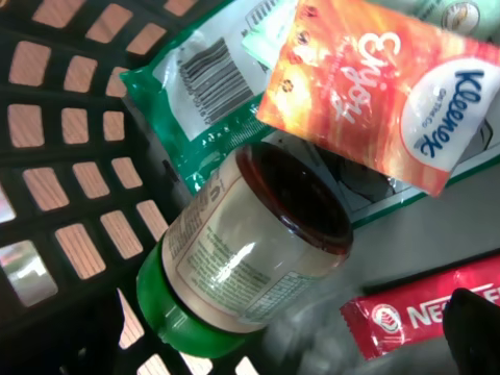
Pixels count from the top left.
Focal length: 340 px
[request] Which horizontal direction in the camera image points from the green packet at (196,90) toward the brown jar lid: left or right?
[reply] right
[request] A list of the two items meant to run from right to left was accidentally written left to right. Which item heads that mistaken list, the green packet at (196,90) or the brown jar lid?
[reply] the green packet
